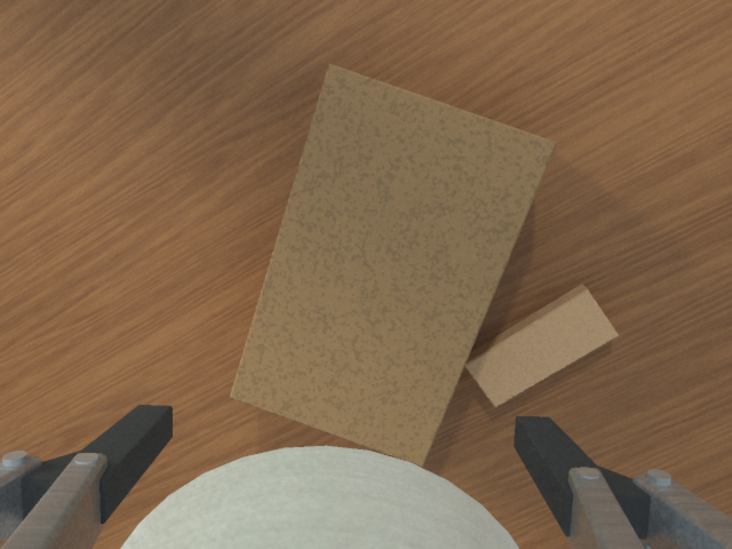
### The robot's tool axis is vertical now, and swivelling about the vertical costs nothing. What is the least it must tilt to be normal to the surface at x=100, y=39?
approx. 0 degrees

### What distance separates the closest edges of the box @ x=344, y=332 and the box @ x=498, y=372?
approx. 0.7 cm

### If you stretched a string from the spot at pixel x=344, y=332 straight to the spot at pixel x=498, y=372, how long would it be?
approx. 8.6 cm

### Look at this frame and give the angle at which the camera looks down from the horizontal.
approx. 74 degrees

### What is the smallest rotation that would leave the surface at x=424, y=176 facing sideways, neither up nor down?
approx. 90 degrees

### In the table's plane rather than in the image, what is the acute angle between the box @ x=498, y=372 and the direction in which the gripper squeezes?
approx. 38 degrees

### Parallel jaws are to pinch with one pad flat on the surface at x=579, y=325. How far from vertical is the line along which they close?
approx. 0 degrees

